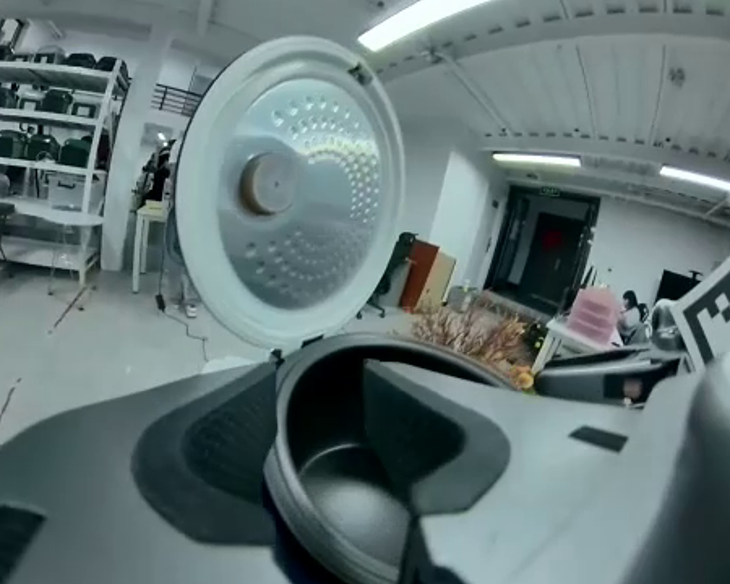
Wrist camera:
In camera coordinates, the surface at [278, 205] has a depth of 0.15 meters.
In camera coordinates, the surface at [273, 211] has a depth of 0.15 meters.
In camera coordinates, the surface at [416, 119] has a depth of 3.22 meters.
